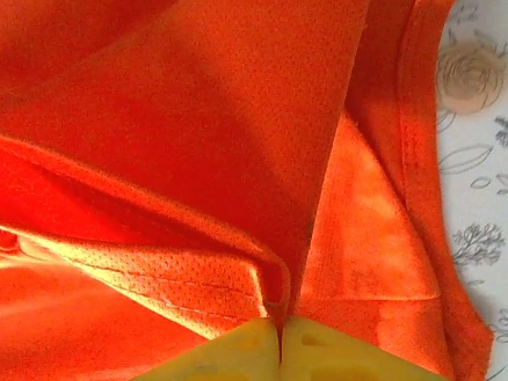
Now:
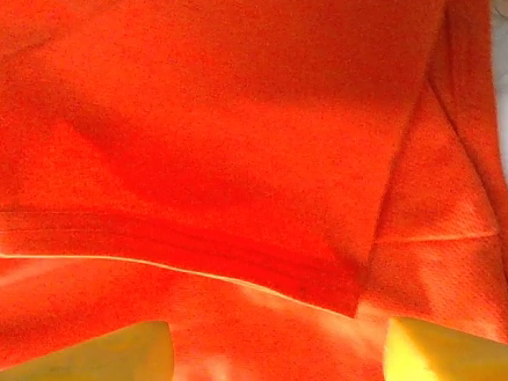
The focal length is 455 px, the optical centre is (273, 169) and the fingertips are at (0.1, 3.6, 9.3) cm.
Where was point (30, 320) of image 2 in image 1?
[18, 353]
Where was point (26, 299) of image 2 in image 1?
[13, 333]
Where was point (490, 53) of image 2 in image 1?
[435, 139]
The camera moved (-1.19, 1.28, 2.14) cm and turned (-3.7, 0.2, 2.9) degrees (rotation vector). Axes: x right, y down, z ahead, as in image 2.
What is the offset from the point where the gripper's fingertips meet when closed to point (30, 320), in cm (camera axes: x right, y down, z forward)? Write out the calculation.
Same point in image 1: (18, 353)
Lens distortion: too large to triangulate
Depth ≈ 21.2 cm
Right of the camera ≈ -11.5 cm
Down from the camera ≈ 7.1 cm
Offset = (right, down, depth) - fingertips = (-11.5, 7.1, 21.2) - (0.1, 3.6, 9.3) = (-11.6, 3.5, 11.9) cm
Between the fingers? no
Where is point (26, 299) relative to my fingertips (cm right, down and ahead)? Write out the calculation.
Same point in image 1: (13, 333)
Lens distortion: small, but the parallax is too slight for a reliable depth
Depth ≈ 21.0 cm
Right of the camera ≈ -11.6 cm
Down from the camera ≈ 6.1 cm
Offset = (right, down, depth) - fingertips = (-11.6, 6.1, 21.0) - (0.1, 3.6, 9.3) = (-11.7, 2.5, 11.7) cm
Between the fingers? no
